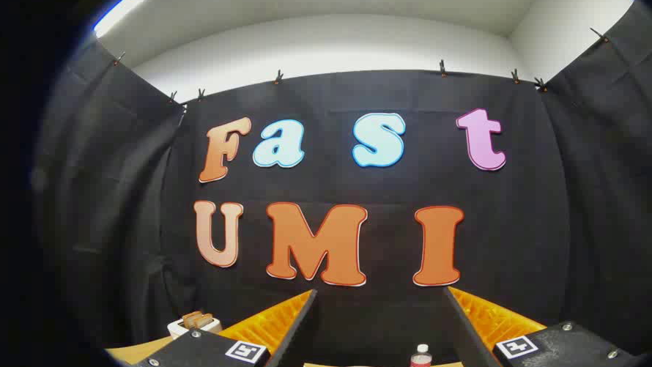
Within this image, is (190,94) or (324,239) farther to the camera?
(190,94)

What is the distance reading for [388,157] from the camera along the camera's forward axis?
2.523 ft

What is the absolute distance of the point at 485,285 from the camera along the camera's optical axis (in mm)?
549

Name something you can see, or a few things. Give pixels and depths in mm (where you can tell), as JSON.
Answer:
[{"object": "small upright bottle", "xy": [421, 363], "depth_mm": 406}, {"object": "white toaster", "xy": [194, 324]}]

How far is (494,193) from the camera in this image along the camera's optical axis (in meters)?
0.629

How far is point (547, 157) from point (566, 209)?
238 mm

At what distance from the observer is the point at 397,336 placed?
582mm

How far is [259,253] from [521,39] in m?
2.126

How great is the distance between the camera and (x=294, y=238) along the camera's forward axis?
29.98 inches

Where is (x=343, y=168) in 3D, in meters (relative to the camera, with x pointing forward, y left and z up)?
(0.800, -0.056, 0.059)

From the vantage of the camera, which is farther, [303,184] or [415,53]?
[415,53]

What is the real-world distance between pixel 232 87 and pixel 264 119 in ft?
1.649

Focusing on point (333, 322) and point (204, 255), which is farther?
point (204, 255)

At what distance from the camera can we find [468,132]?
719 millimetres

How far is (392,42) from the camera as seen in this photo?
1.113 metres

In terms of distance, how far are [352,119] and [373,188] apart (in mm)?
317

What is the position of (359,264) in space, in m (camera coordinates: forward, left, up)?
(0.682, -0.093, -0.279)

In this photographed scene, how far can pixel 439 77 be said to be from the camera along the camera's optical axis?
0.835 m
